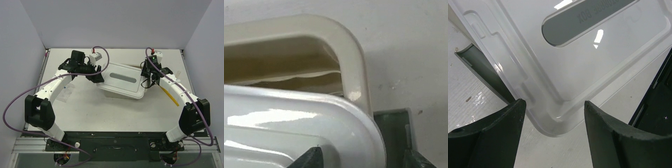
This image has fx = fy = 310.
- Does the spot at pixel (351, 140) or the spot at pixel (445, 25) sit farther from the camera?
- It's the spot at pixel (445, 25).
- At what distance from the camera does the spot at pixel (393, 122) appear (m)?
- Its depth is about 0.172 m.
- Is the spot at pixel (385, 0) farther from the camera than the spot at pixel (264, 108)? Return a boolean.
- true
